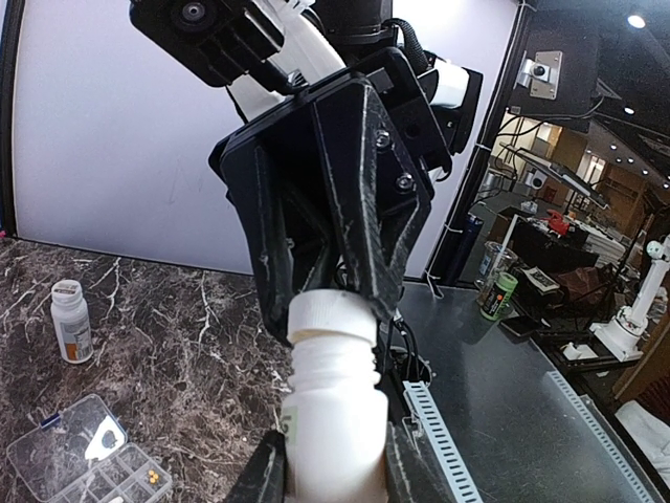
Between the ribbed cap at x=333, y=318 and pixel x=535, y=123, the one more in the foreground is the ribbed cap at x=333, y=318.
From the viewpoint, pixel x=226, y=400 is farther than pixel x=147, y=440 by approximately 8.9 centimetres.
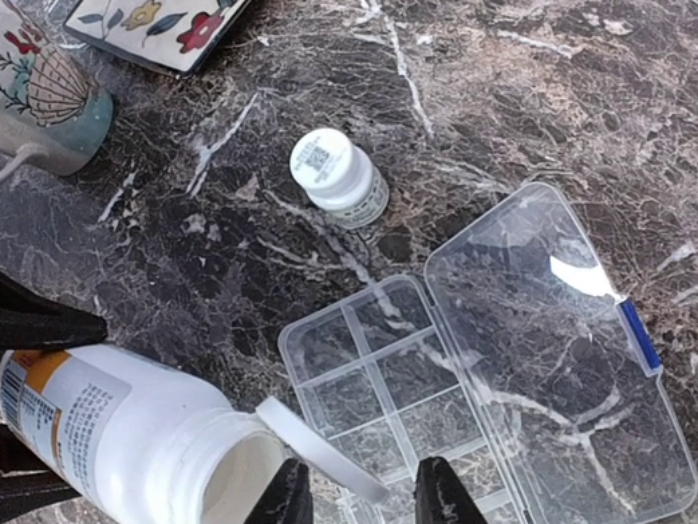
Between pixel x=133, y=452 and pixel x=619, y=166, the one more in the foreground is pixel x=133, y=452.
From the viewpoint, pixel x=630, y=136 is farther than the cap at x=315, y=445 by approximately 9.3 centimetres.
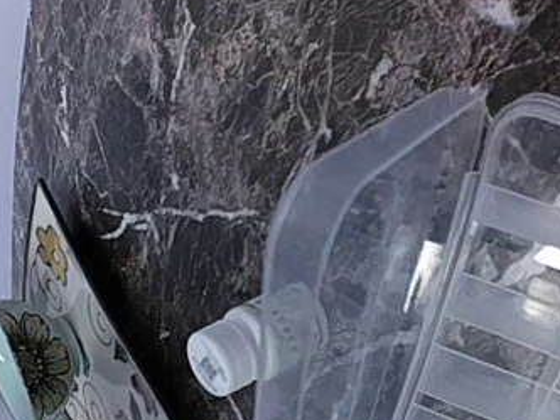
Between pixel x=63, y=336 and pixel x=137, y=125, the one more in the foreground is pixel x=137, y=125.
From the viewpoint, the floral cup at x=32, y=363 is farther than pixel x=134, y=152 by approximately 6.6 centimetres.
